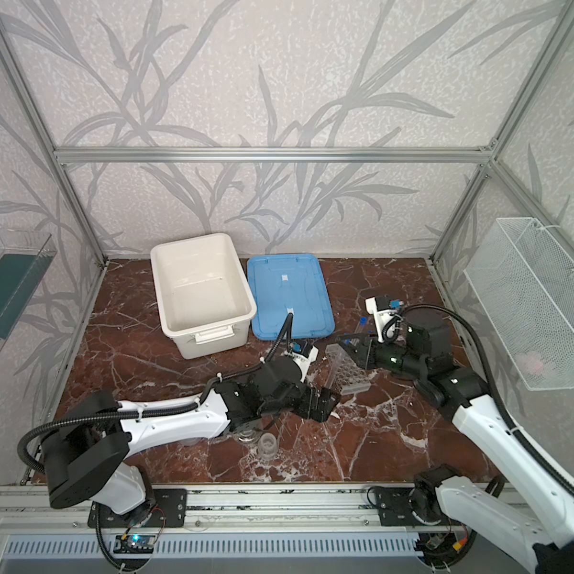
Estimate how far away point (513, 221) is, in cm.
81.3
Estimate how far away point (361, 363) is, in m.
0.677
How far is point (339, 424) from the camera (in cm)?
87.2
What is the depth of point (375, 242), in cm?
125.5
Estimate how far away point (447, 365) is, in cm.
59.6
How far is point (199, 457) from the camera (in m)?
0.822
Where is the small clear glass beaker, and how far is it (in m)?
(268, 451), 0.824 m
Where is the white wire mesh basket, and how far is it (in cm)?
(555, 324), 64.5 cm
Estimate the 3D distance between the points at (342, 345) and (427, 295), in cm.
54.6
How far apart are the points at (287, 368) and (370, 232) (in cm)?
76.1
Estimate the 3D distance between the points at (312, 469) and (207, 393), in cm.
39.9
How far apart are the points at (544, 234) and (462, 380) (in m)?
0.471
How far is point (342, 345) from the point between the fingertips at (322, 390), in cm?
11.5
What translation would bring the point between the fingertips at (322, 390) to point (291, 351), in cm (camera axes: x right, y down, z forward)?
-7.8, -10.0, -7.9
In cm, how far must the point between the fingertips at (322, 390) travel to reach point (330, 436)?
15.4
